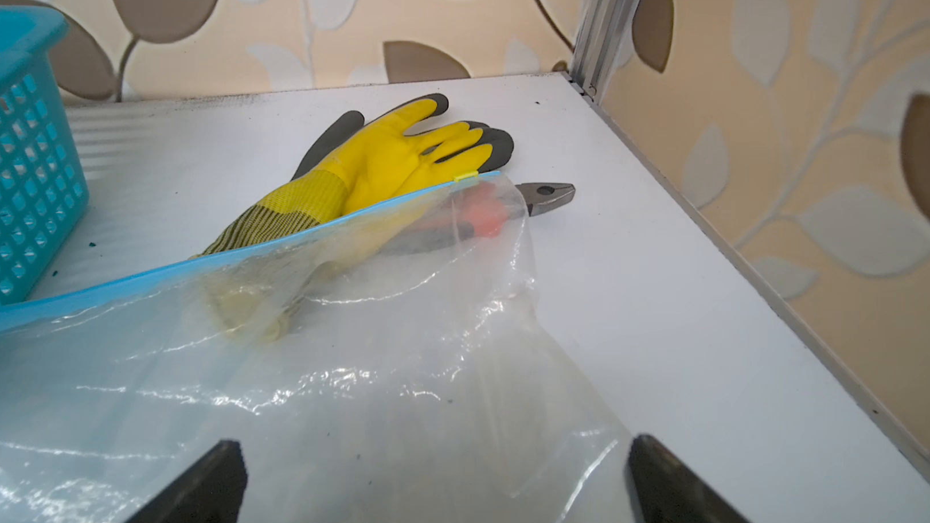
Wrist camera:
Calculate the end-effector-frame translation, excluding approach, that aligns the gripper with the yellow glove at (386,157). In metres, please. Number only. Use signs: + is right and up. (-0.031, 0.016)
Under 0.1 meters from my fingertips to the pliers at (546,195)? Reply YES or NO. NO
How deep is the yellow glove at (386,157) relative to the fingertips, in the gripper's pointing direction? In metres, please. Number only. 0.209
